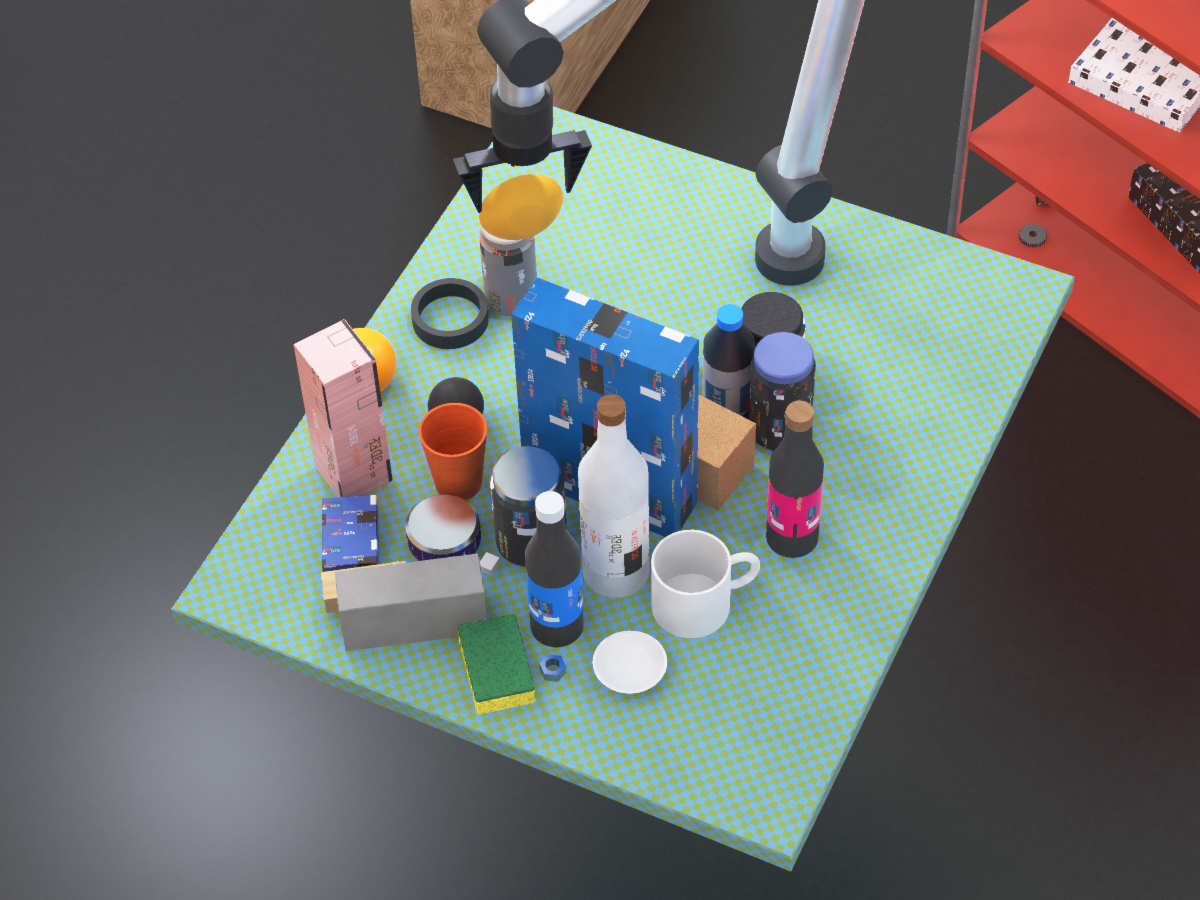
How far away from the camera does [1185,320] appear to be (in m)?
4.281

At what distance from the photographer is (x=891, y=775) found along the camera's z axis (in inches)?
149.43

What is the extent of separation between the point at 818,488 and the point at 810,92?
1.539 feet

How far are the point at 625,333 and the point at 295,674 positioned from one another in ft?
4.159

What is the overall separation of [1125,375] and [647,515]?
1.549 metres

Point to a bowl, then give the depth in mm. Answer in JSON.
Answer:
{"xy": [629, 662], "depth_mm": 2933}

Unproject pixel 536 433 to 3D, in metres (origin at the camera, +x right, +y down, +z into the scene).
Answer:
(-0.072, -0.019, 3.011)

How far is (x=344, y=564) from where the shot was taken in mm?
2994

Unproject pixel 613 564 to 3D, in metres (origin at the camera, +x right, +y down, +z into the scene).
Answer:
(0.015, 0.127, 2.940)

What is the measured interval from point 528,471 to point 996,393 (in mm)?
601

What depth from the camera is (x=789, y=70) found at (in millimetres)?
4671

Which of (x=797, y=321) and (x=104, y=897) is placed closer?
(x=797, y=321)

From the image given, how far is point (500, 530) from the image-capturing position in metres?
2.982

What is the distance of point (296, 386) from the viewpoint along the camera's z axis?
4257mm

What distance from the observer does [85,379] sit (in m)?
4.276

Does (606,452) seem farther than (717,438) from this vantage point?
No

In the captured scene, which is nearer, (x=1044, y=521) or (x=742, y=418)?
(x=742, y=418)

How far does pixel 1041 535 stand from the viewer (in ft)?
13.276
